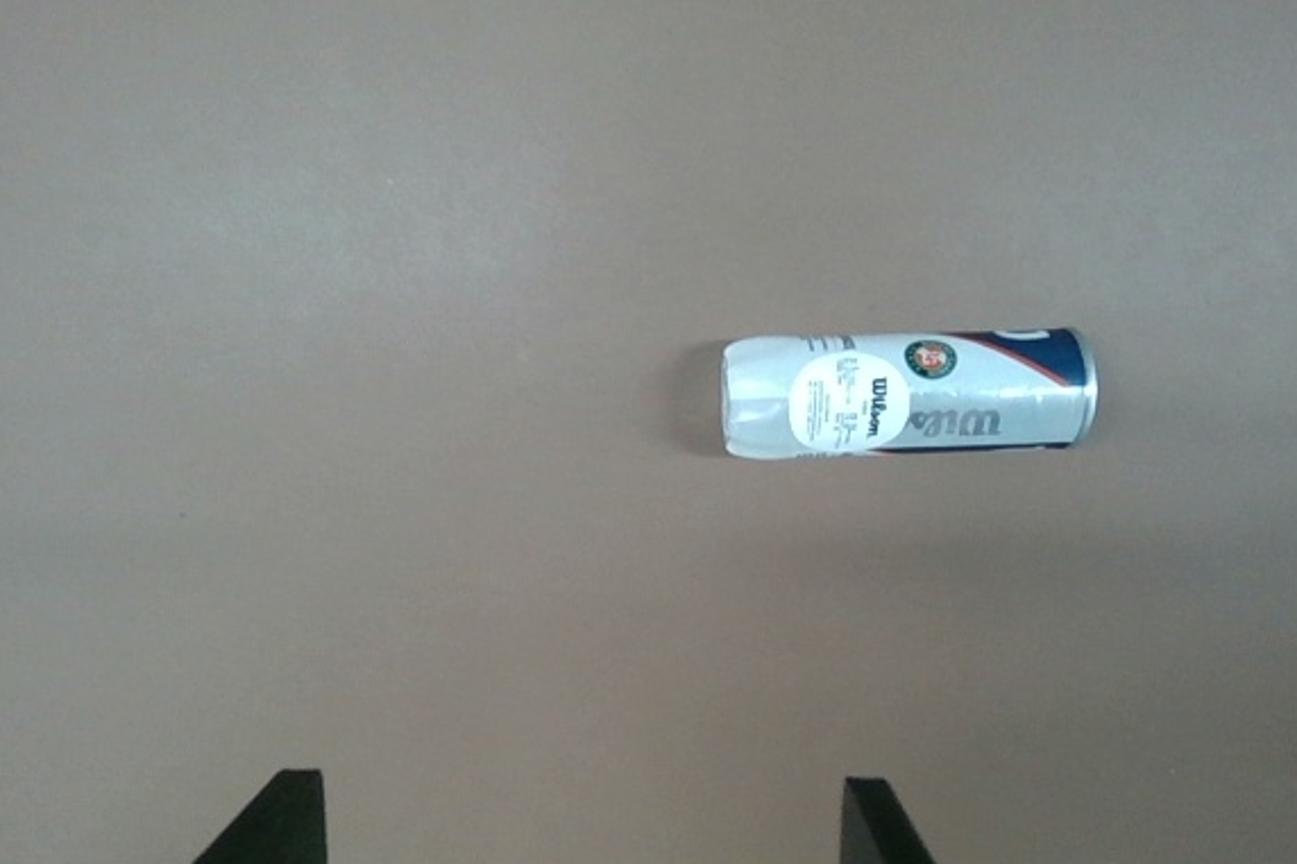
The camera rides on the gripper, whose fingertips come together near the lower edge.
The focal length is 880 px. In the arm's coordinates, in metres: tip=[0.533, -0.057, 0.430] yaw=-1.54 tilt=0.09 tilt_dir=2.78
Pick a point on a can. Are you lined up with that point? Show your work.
Can: pixel (810, 395)
Going straight down, the gripper lands at: (646, 476)
Offset right in the picture ≈ 0.098 m
Offset up in the picture ≈ 0.057 m
Picture right, in the arm's axes = (cos(yaw), sin(yaw)) = (cos(-1.54), sin(-1.54)) = (0.031, -1.000)
Picture up, in the arm's axes = (-sin(yaw), cos(yaw)) = (1.000, 0.031)
Move = offset right × picture right + offset up × picture up = 0.098 × (0.031, -1.000) + 0.057 × (1.000, 0.031) = (0.060, -0.096) m
Goal = tip + move = (0.533, -0.057) + (0.060, -0.096) = (0.593, -0.153) m
Distance to move = √(0.060² + (-0.096)²) = 0.113 m
Lined up (within 0.02 m)? 0.113 ≥ 0.02, so no
